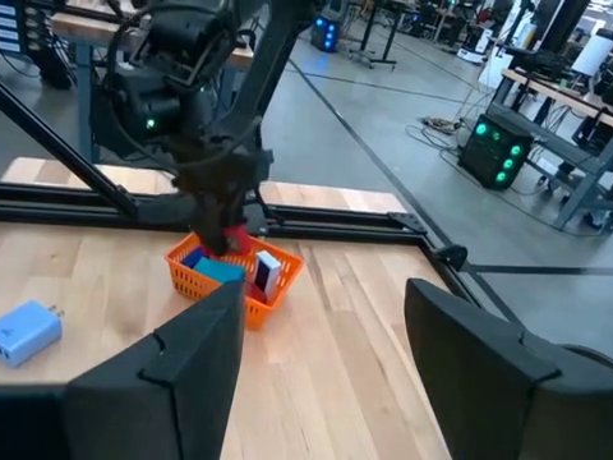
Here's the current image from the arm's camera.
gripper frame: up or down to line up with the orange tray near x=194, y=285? down
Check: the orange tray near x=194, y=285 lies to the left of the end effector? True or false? true
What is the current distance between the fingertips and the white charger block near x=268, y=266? 42.4 centimeters
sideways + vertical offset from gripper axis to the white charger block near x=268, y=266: left: 3.9 centimeters / down: 17.8 centimeters
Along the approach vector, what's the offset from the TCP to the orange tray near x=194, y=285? 35.8 centimeters
